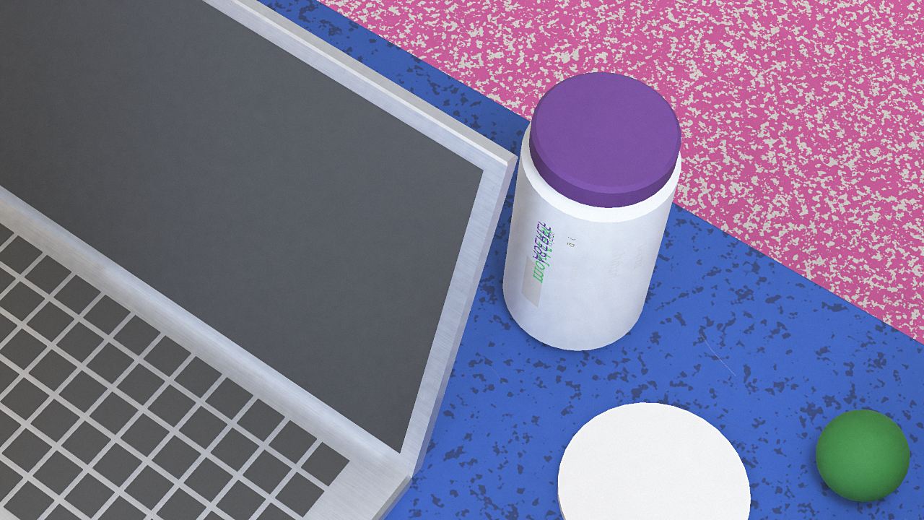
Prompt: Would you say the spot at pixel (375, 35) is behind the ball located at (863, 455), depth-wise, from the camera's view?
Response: yes

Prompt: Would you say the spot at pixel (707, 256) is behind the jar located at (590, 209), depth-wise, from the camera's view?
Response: yes

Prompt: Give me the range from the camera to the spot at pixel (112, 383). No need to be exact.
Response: Looks like 80 cm.

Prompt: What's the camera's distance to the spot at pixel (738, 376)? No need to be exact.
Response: Approximately 83 cm.

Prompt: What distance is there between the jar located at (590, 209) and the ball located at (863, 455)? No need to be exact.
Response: approx 17 cm

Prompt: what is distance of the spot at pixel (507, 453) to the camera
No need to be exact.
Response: Somewhere near 80 cm.

